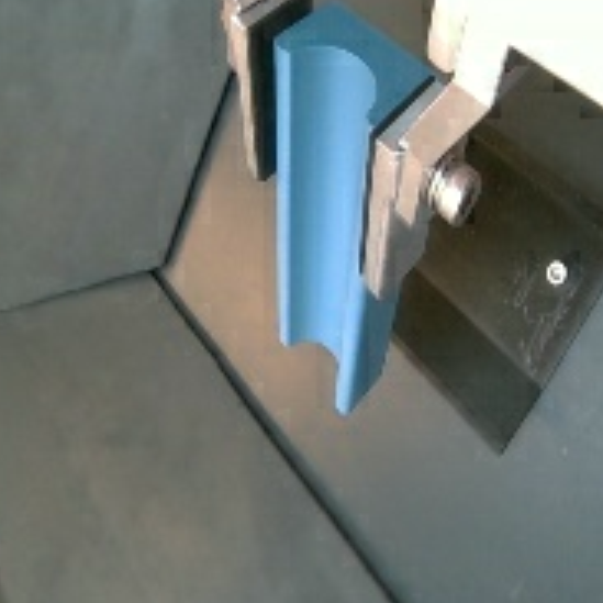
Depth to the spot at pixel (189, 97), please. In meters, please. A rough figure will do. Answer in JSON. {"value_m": 0.42}
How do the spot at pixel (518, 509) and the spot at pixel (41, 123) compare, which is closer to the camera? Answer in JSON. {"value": "spot at pixel (518, 509)"}
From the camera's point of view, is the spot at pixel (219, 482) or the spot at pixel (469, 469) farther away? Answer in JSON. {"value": "spot at pixel (219, 482)"}
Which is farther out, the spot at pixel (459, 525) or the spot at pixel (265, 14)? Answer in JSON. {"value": "spot at pixel (459, 525)"}
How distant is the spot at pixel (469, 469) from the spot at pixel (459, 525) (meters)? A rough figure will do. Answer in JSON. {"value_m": 0.03}
